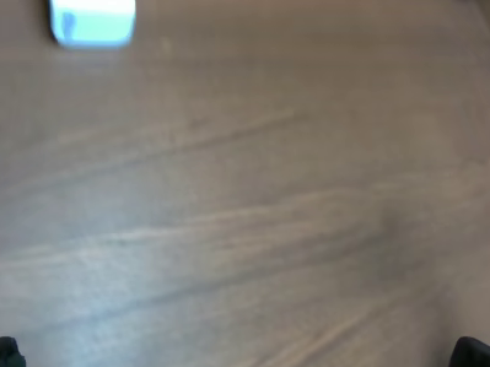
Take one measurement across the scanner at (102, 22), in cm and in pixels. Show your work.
Actual size ≈ 9.5 cm
Edges: (47, 22), (135, 22)
Apparent size = 135 - 47 = 88 px
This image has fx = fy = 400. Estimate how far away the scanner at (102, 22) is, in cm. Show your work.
Distance from the camera = focal length * actual size / apparent size = 400 * 9.5 / 88 = 43.2 cm
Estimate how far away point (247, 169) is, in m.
0.493
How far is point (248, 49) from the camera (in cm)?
56.1
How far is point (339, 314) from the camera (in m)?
0.477
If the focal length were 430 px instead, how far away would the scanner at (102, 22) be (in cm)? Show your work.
Distance from the camera = focal length * actual size / apparent size = 430 * 9.5 / 88 = 46.4 cm
